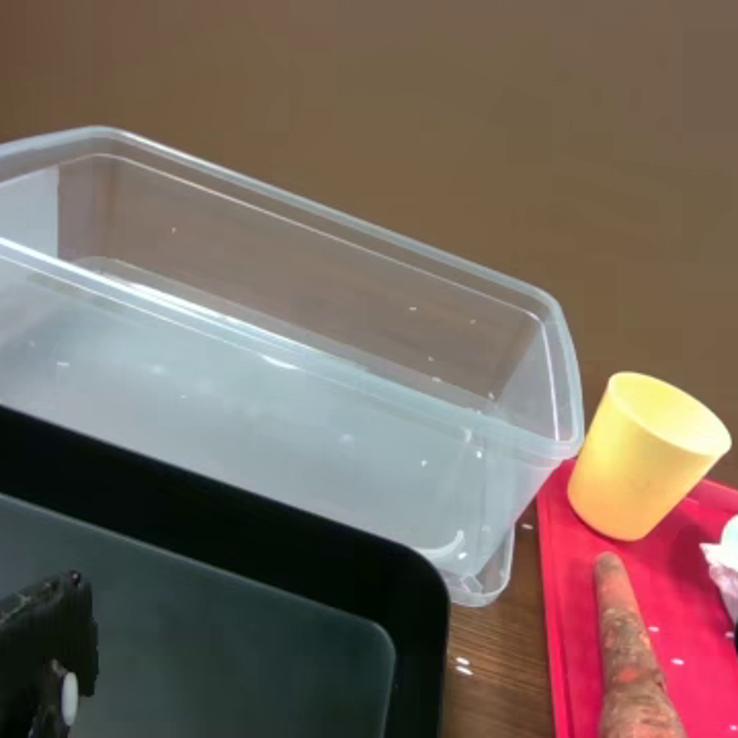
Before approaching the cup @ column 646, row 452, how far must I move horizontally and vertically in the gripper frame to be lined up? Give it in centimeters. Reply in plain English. Aligning the claw with the cup @ column 646, row 452 in the tool frame takes 12.5 cm to the right and 13.1 cm down.
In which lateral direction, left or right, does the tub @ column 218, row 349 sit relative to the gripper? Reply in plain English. In the photo, the tub @ column 218, row 349 is found to the left of the gripper.
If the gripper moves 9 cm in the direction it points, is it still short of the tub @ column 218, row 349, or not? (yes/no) Yes
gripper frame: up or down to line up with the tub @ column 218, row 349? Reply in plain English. In the gripper's own frame, pointing straight at the tub @ column 218, row 349 requires the gripper to move down.
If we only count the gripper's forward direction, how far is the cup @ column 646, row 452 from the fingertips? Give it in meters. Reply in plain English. Ignoring sideways offset, the cup @ column 646, row 452 is ahead of the fingertips along the gripper's pointing direction by 0.241 m.
